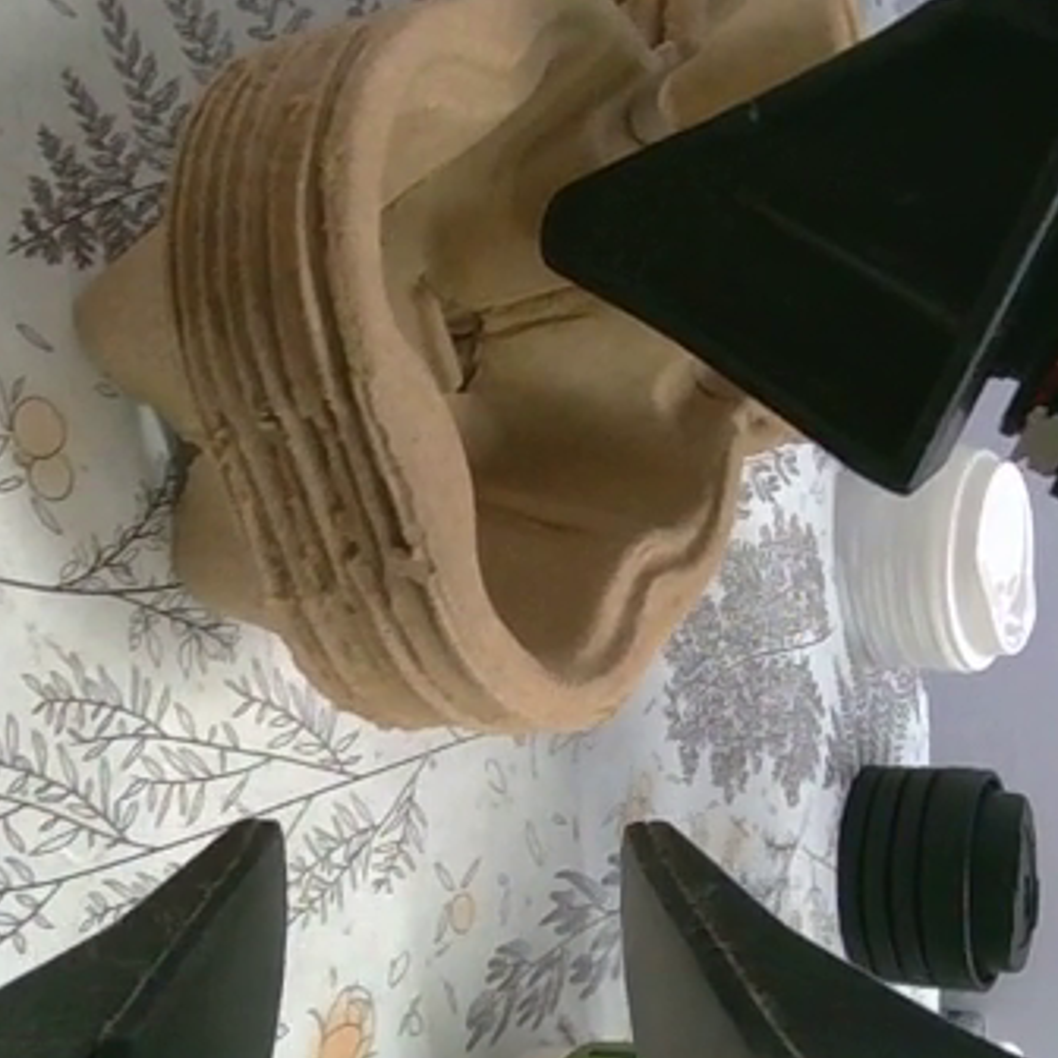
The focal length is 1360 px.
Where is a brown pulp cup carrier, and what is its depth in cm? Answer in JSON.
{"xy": [455, 511], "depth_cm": 17.8}
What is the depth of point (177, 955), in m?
0.10
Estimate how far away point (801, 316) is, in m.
0.20
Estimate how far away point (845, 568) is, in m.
0.54
